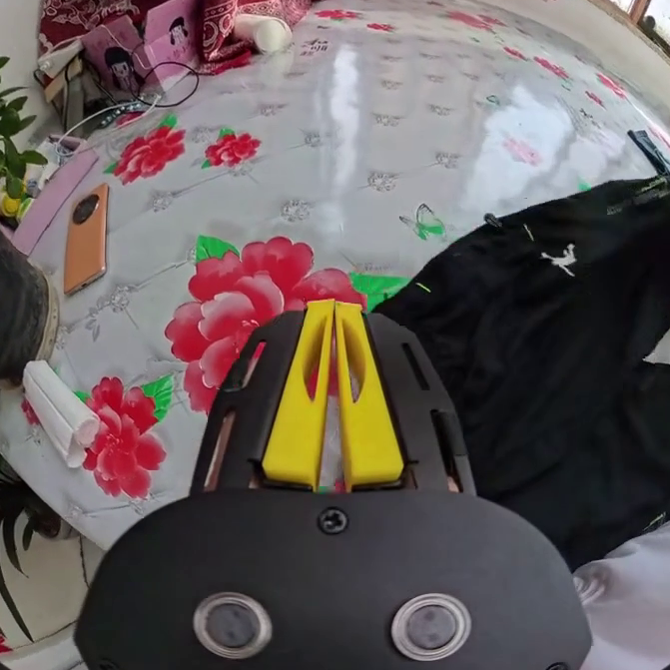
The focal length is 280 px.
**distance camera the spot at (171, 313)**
about 35.0 cm

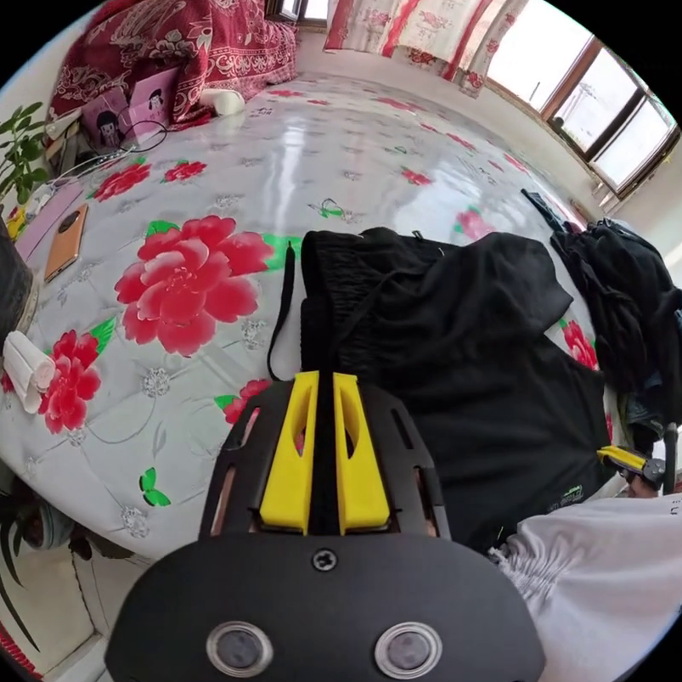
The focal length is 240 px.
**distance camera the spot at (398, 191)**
about 53.3 cm

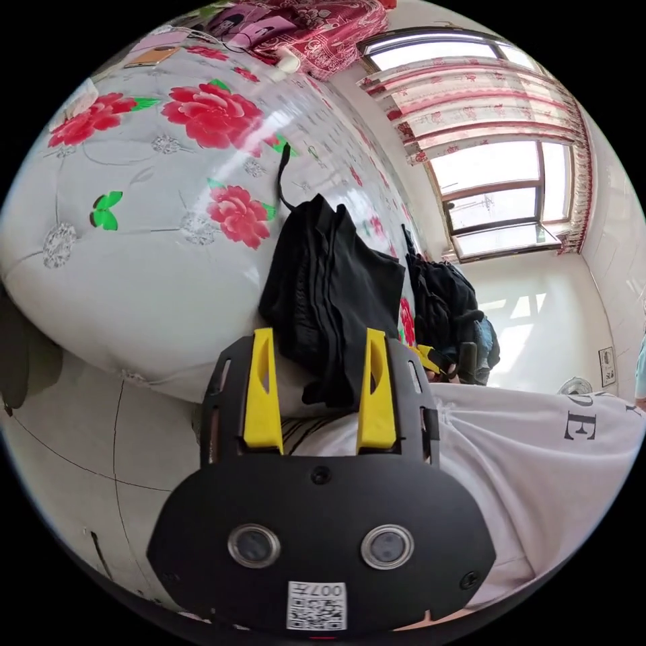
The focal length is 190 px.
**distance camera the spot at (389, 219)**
about 98.9 cm

